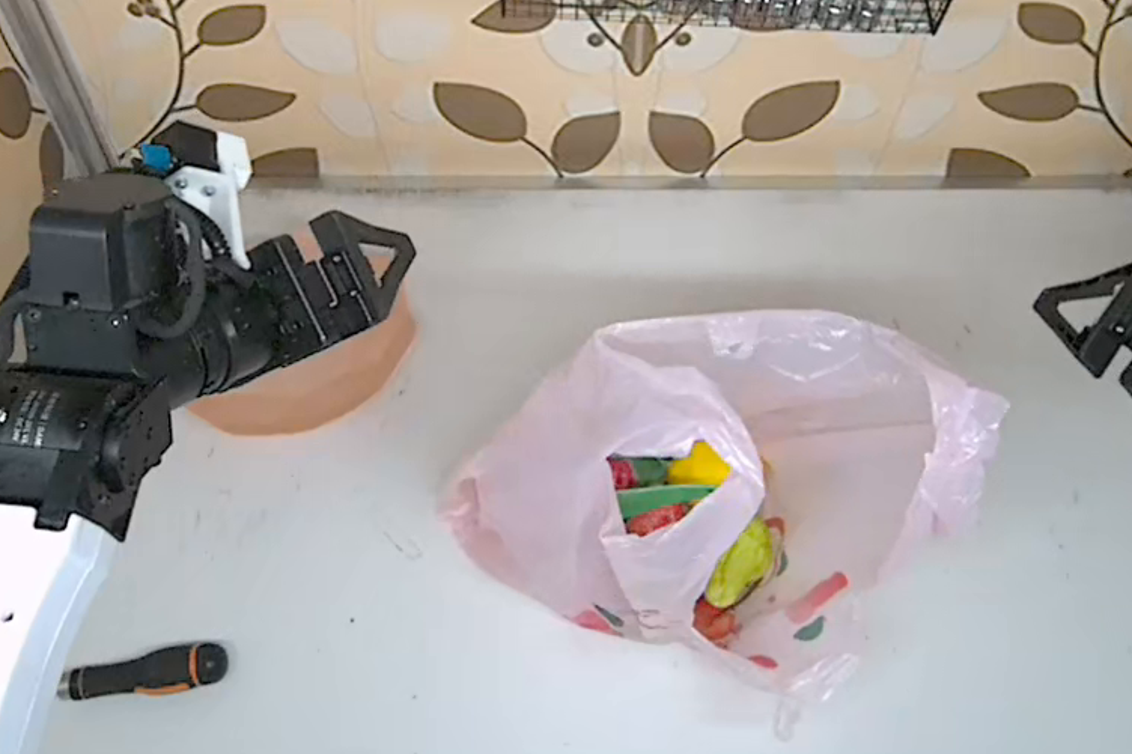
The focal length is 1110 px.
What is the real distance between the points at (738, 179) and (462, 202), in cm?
31.1
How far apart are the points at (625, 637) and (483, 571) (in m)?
0.13
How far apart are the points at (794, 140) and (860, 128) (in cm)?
7.2
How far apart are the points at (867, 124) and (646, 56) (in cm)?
25.9
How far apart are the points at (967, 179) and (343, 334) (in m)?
0.89
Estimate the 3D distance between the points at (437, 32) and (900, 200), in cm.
54.4
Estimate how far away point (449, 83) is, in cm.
116.4
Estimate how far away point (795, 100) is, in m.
1.17
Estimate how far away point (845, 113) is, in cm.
119.0
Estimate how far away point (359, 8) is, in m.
1.09
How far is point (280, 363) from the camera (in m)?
0.62
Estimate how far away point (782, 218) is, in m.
1.23
